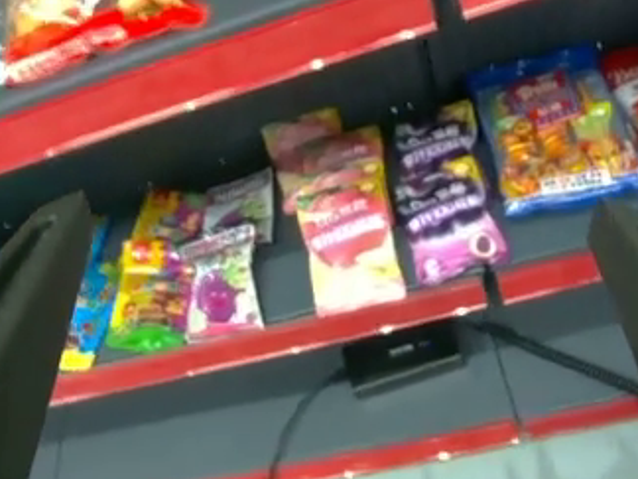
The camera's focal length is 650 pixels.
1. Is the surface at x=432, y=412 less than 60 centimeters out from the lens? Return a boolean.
False
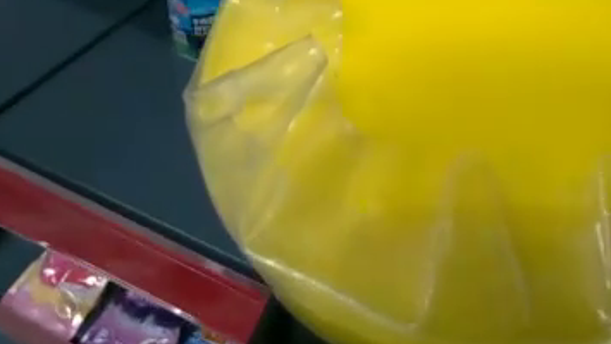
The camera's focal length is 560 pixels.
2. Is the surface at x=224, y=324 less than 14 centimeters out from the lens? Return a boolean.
False
